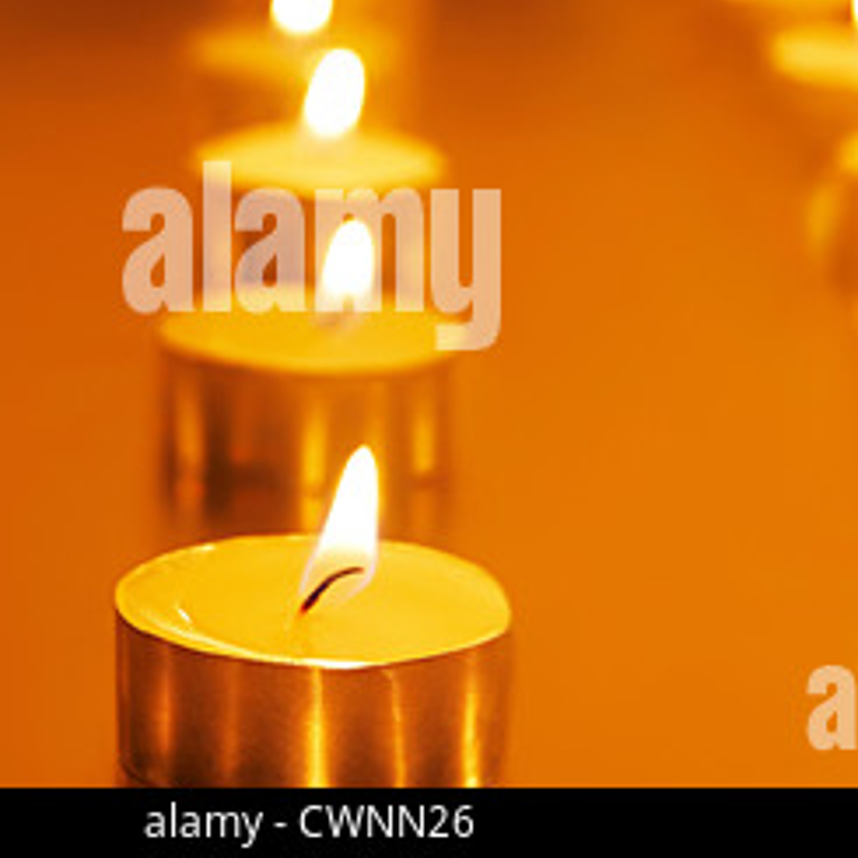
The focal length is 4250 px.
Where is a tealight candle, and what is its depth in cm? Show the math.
Position in the image: (313, 660)
Opposite edges: (117, 667), (509, 656)
Apparent span = sqrt((509 - 117)^2 + (667 - 656)^2) = 392 px
Actual span ≈ 3.8 cm
Depth = focal length * actual span / apparent span = 4250 * 3.8 / 392 = 41.2 cm
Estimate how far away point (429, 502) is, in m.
0.526
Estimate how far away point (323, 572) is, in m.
0.423
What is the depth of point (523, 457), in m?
0.552
